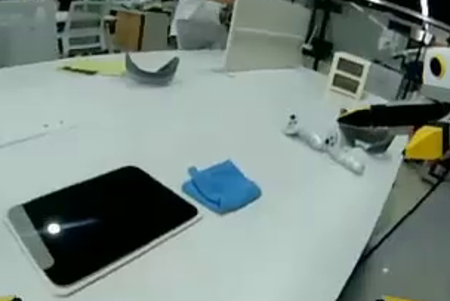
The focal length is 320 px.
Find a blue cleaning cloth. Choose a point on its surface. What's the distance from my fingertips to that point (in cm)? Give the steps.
Where the fingertips would meet: pixel (186, 287), depth: about 12.4 cm
Blue cleaning cloth: pixel (221, 187), depth: about 49.3 cm
Ahead = object depth - fingertip depth = 49.3 - 12.4 = 36.9 cm
Right of the fingertips: about 4.8 cm
Down from the fingertips: about -1.6 cm
Distance = sqrt(ahead^2 + right^2 + down^2) = sqrt(36.9^2 + 4.8^2 + (-1.6)^2) = 37.2 cm
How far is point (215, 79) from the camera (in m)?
1.167
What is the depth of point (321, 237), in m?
0.443
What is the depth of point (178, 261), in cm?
36.7
